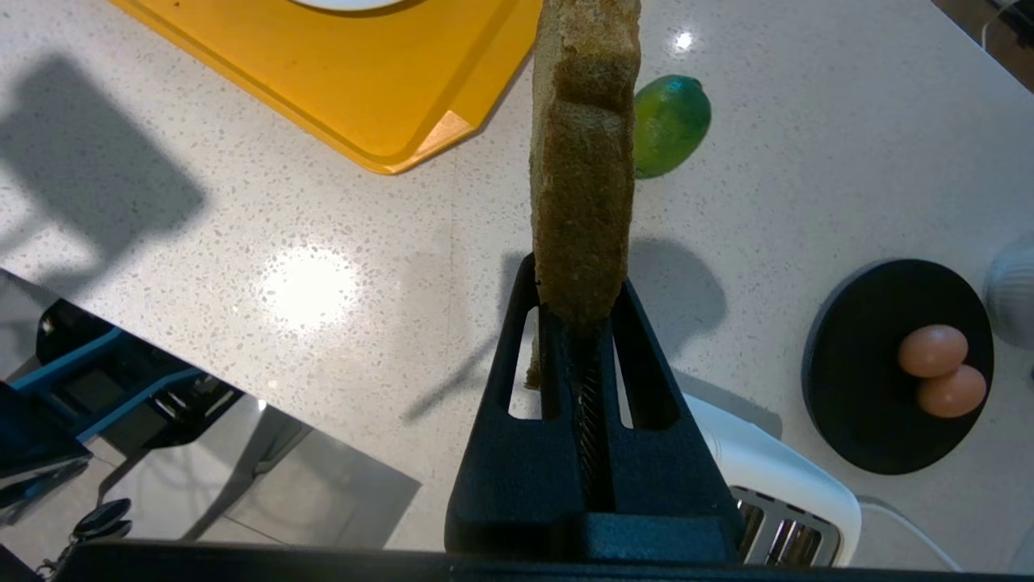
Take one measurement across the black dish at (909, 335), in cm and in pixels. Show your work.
Physical span ≈ 20.3 cm
Opposite edges: (858, 467), (938, 264)
Apparent span = √((938 − 858)² + (467 − 264)²) = 218 px
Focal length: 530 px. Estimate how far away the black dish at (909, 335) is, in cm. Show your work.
Distance from the camera = focal length × physical span ÷ apparent span = 530 × 20.3 ÷ 218 = 49.4 cm
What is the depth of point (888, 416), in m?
0.49
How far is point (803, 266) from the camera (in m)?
0.47
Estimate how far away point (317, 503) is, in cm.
113.0
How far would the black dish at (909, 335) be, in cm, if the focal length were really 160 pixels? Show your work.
Distance from the camera = focal length × physical span ÷ apparent span = 160 × 20.3 ÷ 218 = 14.9 cm
